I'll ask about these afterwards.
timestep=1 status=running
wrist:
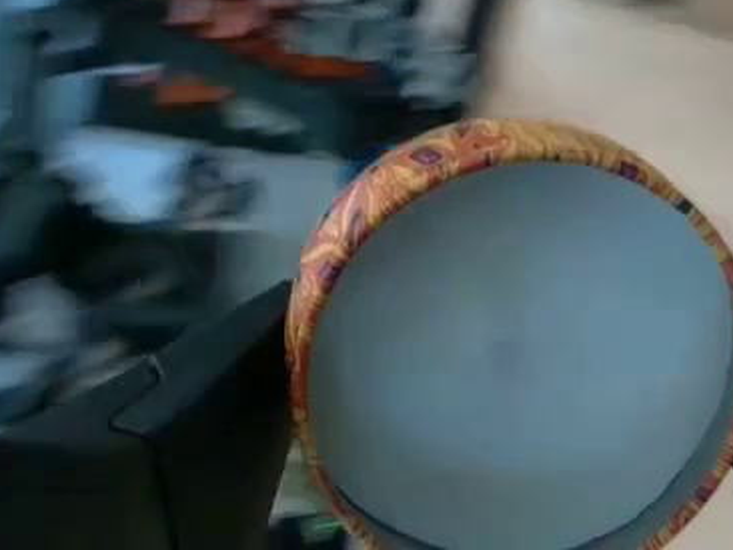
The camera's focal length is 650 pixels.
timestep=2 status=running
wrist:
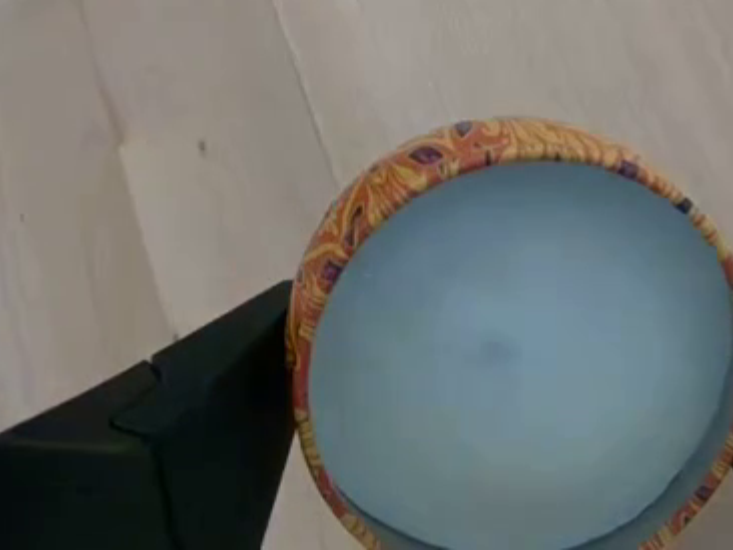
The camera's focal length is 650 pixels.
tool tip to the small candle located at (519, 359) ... 2.5 cm
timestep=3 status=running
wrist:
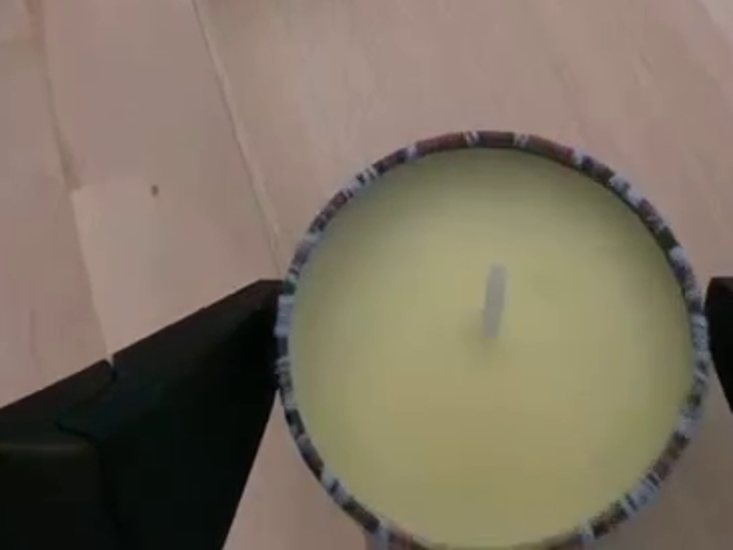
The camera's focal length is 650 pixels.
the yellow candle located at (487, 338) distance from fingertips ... 1.9 cm
